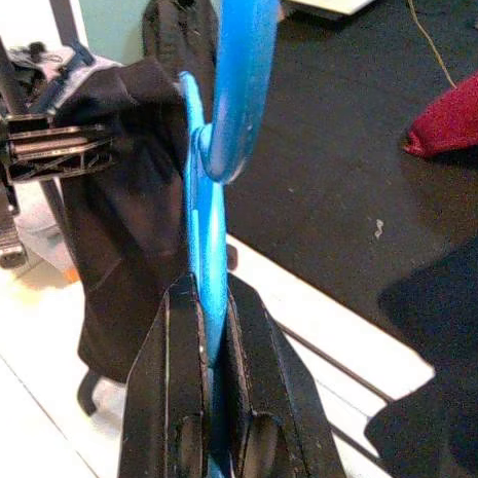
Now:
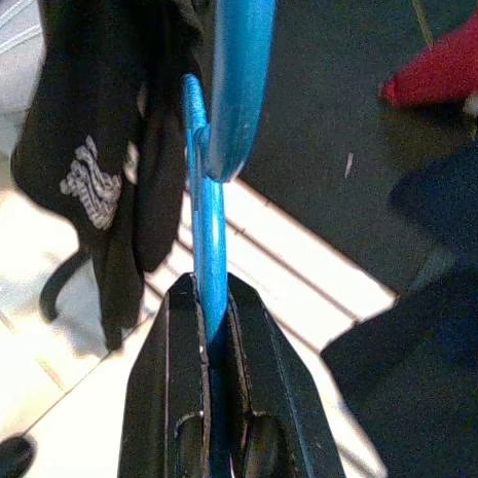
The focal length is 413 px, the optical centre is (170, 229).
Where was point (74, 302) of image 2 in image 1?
[110, 397]
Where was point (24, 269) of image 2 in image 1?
[64, 363]
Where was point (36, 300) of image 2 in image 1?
[75, 395]
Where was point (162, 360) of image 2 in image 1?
on the gripper
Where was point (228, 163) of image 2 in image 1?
on the gripper
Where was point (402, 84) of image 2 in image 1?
[426, 137]
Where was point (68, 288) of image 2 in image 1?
[105, 379]
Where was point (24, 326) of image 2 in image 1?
[65, 420]
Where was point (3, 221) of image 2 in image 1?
[45, 316]
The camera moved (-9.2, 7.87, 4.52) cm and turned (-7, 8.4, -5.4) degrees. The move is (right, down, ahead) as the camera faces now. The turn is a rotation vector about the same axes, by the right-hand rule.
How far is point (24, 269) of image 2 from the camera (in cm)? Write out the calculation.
Match in image 1: (64, 363)
Lens distortion: small
Without the rotation = (64, 363) rotated by (7, -8.4, 5.4) degrees = (-9, 301)
Parallax in x = -9 - 24 = -33 px
Pixels from centre = -9 - 170 = -179 px
Depth = (focal length · move right - pixels from centre · move ahead) / parallax = (413 · (-9.2) - (-179) · 4.52) / (-33) = (-3799.6 - (-809.08)) / (-33) = -2990.52 / (-33) = 90.6 cm
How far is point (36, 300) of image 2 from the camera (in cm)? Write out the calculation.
Match in image 1: (75, 395)
Lens distortion: small
Without the rotation = (75, 395) rotated by (7, -8.4, 5.4) degrees = (1, 333)
Parallax in x = 1 - 36 = -35 px
Pixels from centre = 1 - 170 = -169 px
Depth = (focal length · move right - pixels from centre · move ahead) / parallax = (413 · (-9.2) - (-169) · 4.52) / (-35) = (-3799.6 - (-763.88)) / (-35) = -3035.72 / (-35) = 86.7 cm
